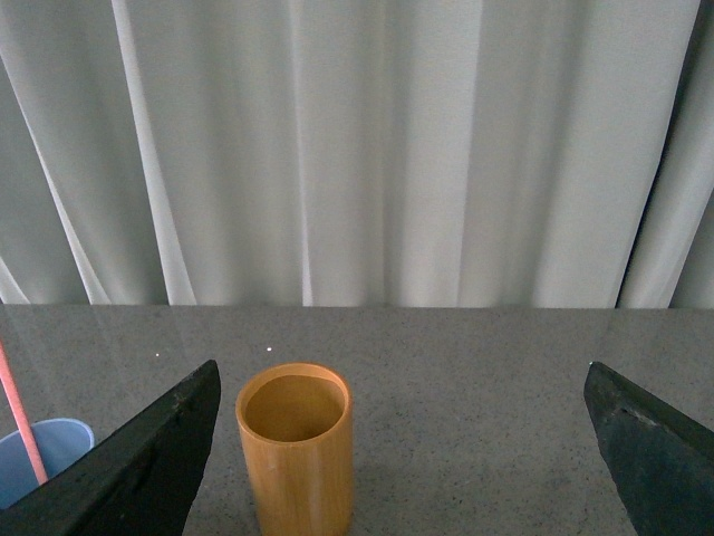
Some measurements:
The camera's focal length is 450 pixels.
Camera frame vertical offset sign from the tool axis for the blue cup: down
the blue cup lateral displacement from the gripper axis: left: 22.8 centimeters
